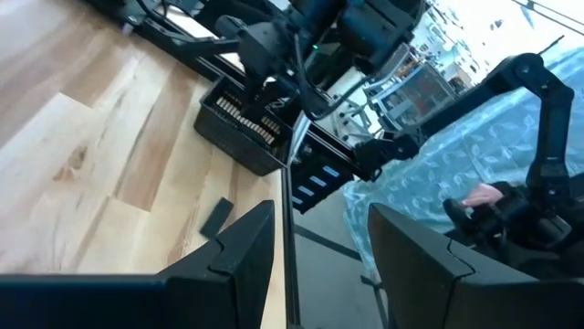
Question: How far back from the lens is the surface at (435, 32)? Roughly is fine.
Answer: 390 centimeters.

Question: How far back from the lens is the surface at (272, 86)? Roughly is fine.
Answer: 38 centimeters.

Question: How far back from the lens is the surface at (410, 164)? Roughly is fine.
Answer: 213 centimeters.

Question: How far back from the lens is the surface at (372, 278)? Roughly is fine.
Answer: 210 centimeters.

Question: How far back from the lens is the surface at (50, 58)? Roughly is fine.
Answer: 34 centimeters.

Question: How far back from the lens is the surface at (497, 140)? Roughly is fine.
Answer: 176 centimeters.

